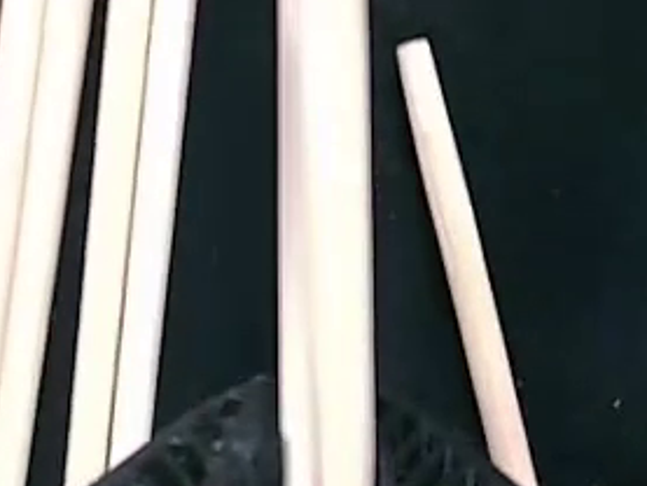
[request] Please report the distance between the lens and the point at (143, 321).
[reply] 0.154 meters.
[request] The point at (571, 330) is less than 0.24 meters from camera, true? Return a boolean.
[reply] True
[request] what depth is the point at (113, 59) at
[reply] 0.152 meters.
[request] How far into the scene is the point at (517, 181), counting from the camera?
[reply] 0.153 meters.
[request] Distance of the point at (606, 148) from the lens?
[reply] 0.152 meters.
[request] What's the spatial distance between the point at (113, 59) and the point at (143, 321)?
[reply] 0.037 meters.
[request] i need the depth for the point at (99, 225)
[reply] 0.154 meters.
